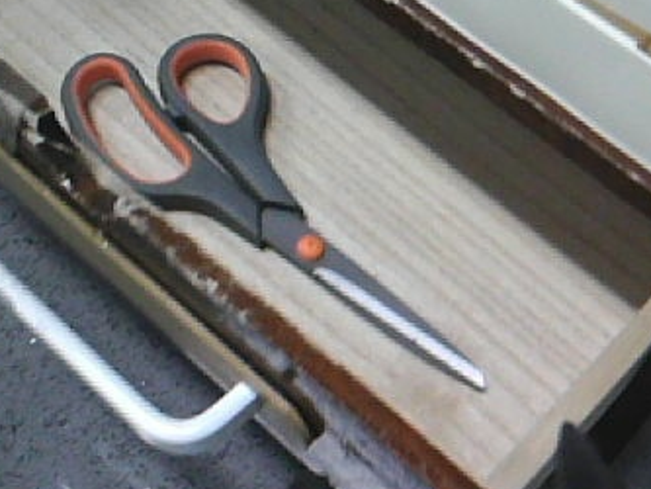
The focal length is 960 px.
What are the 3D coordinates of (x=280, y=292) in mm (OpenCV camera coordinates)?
(-16, 17, 343)

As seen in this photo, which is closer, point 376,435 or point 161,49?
point 376,435

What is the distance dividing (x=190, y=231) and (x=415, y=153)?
0.093 m

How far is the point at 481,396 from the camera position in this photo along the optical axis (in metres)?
0.322

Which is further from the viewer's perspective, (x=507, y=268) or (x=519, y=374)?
(x=507, y=268)

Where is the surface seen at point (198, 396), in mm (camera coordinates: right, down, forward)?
(-58, 70, 455)

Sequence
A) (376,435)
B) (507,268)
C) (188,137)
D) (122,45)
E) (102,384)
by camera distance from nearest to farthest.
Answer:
(376,435) → (102,384) → (507,268) → (188,137) → (122,45)

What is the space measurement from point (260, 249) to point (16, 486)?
0.552 feet

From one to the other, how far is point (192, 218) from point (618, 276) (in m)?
0.159

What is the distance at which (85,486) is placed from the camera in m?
0.431

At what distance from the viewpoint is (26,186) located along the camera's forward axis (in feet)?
1.052

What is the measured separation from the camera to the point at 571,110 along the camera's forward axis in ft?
0.918

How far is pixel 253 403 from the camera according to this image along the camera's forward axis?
0.288 metres

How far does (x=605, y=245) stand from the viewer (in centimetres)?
35.6

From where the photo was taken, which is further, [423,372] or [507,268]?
[507,268]

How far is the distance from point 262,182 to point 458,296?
0.083m

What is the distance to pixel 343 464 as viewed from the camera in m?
0.283

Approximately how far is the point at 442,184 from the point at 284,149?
0.063 meters

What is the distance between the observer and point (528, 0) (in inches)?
10.54

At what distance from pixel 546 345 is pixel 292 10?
0.184 m

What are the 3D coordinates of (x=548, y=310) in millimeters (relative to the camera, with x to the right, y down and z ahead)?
(80, 24, 341)

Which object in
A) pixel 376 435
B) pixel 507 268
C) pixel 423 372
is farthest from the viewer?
pixel 507 268

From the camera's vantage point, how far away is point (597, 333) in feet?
1.101
